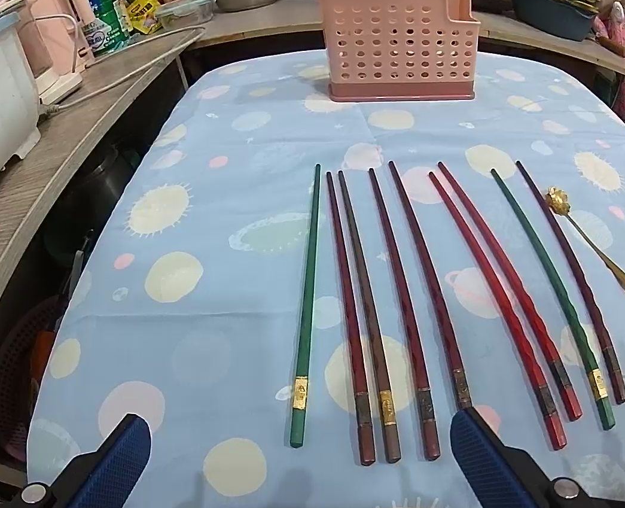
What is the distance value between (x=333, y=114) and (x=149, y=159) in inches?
8.43

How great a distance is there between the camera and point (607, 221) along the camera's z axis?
0.259 metres

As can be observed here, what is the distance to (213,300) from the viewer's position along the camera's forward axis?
246mm

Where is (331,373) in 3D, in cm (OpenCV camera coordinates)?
(1.1, 6.8, 20.3)

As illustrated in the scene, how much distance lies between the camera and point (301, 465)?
0.553 ft

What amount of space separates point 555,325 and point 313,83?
1.356 ft

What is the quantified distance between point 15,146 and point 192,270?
0.304 m

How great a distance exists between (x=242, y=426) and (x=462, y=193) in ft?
0.798

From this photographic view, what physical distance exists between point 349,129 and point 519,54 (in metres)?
0.557

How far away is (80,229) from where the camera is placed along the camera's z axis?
1.789ft

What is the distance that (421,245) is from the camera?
0.840ft

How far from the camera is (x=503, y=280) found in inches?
9.11

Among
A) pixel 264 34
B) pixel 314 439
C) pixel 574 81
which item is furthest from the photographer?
pixel 264 34

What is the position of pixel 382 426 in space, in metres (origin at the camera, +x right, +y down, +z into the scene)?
(0.038, 0.091, 0.178)

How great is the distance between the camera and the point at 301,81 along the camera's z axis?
0.473 metres

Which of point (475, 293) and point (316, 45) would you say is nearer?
point (475, 293)

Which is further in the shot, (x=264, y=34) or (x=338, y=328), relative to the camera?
(x=264, y=34)

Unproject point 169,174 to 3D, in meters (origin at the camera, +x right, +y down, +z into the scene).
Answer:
(-0.147, -0.087, 0.359)

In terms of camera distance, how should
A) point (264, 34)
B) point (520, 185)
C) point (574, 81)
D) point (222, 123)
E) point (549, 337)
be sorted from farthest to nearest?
point (264, 34) > point (574, 81) > point (222, 123) > point (520, 185) > point (549, 337)

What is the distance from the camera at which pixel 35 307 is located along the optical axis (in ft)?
1.634

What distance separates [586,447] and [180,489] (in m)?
0.238

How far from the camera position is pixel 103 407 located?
0.650 ft

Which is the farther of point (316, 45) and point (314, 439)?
point (316, 45)
